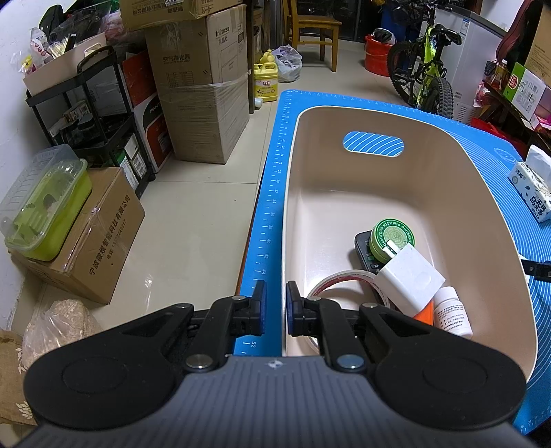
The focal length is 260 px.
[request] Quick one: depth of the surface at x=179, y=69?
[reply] 27.5 inches or so.
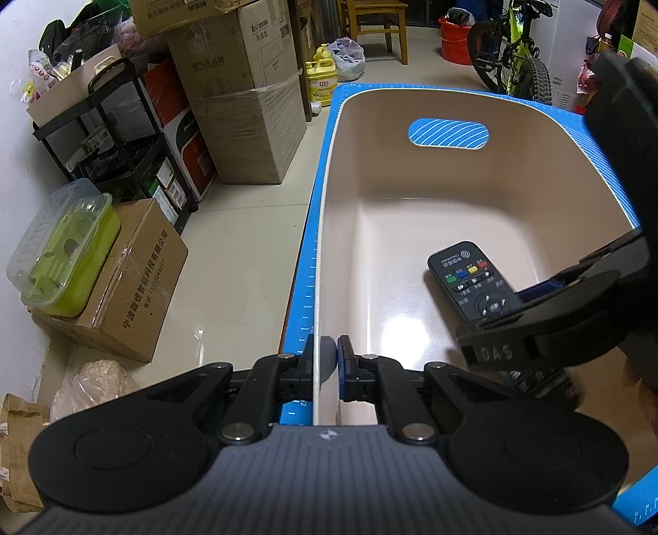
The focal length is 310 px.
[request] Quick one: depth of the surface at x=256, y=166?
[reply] 38.2 inches or so.
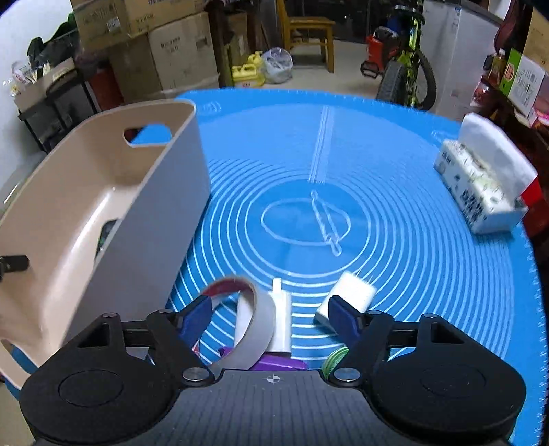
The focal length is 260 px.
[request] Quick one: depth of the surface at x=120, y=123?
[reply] 10.1 inches or so.
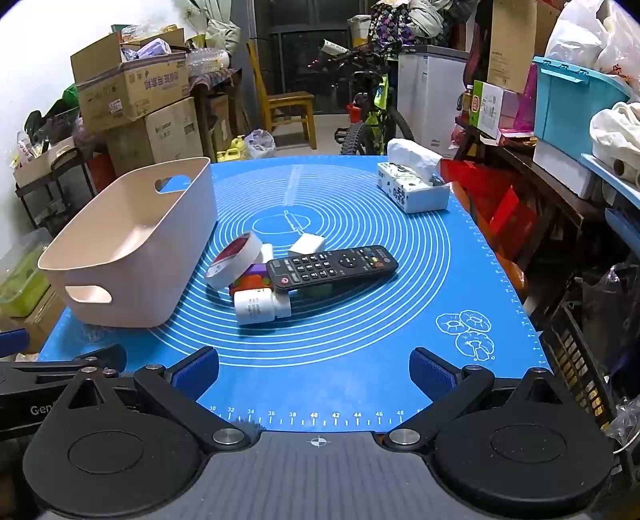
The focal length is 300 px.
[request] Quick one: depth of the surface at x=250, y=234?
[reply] 14.0 inches or so.
